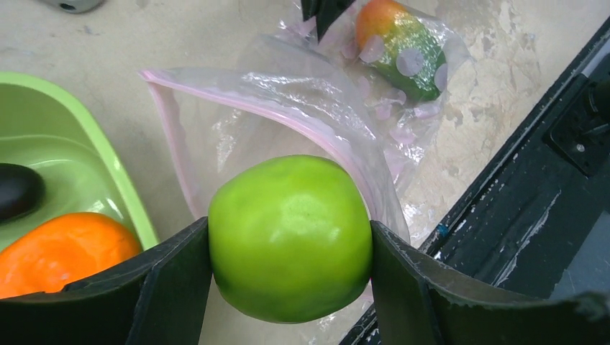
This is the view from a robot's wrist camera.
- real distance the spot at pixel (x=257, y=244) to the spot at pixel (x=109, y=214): 0.204 metres.
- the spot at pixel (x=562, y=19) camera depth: 0.427 metres.
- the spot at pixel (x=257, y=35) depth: 0.324 metres.
